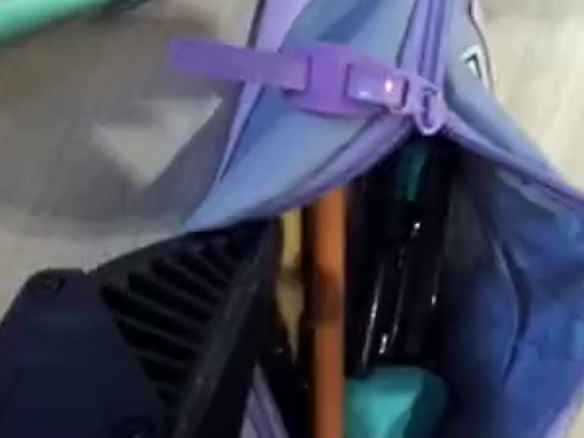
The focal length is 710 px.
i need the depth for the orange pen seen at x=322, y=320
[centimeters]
About 24.0 cm.

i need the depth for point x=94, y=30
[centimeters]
About 23.6 cm.

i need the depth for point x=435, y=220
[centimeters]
About 24.9 cm.

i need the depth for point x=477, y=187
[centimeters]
About 22.0 cm.

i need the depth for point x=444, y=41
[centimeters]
About 20.1 cm.

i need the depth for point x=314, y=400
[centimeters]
About 24.6 cm.

